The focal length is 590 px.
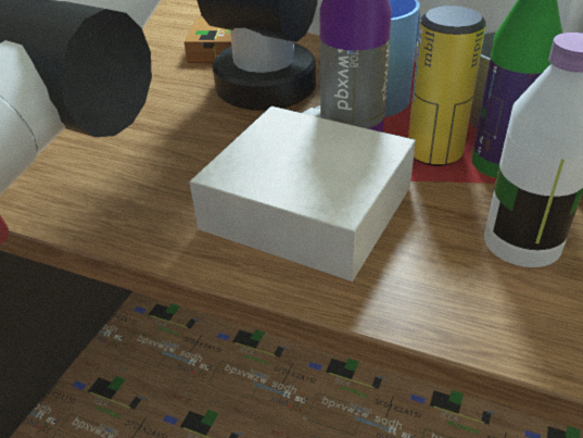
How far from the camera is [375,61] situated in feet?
1.607

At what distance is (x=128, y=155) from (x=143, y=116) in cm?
7.6

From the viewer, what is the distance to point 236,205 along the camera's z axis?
45.0 cm

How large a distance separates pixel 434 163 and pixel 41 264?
1079 millimetres

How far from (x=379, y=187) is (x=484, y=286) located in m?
0.106

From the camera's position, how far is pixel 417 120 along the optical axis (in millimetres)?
528

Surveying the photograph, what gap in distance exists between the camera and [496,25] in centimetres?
63.0

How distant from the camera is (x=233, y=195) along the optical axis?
0.444m

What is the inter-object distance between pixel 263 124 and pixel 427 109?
14.5 centimetres

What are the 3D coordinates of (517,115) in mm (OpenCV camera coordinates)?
(151, -69, 390)

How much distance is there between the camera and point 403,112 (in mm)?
627

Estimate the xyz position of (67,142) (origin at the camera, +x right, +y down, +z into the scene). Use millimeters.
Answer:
(-228, -78, 606)

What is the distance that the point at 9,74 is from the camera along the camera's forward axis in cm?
37.5

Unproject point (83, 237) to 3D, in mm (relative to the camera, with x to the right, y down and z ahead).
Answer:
(-172, 15, 490)

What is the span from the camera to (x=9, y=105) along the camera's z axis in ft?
1.205

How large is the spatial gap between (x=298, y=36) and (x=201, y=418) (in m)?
1.046

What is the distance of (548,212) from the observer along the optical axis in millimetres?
408
